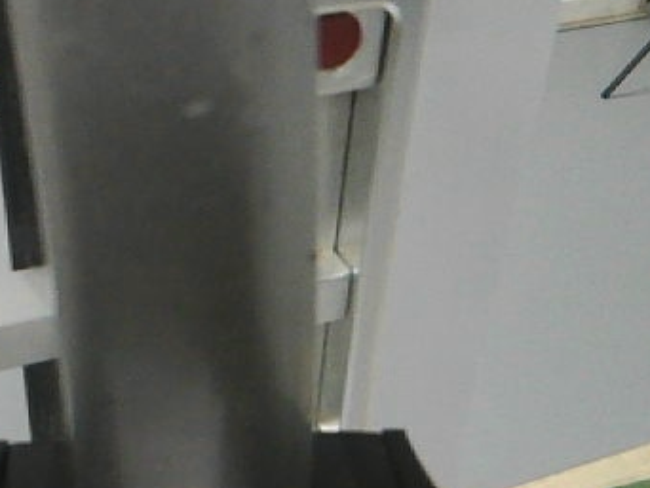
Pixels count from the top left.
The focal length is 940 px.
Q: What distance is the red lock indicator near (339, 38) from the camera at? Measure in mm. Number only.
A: 246
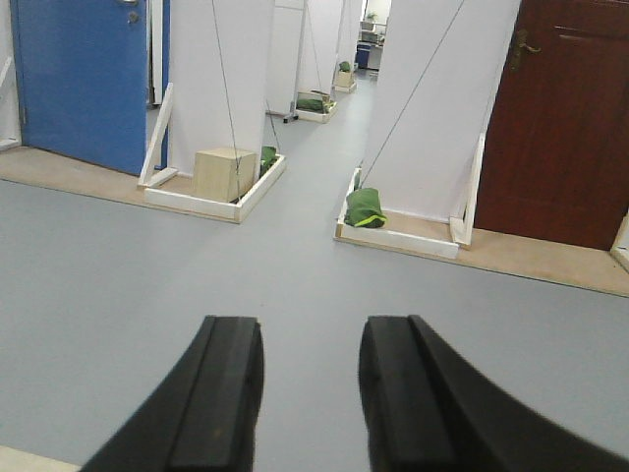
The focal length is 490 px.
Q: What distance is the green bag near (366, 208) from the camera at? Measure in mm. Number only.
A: 2571
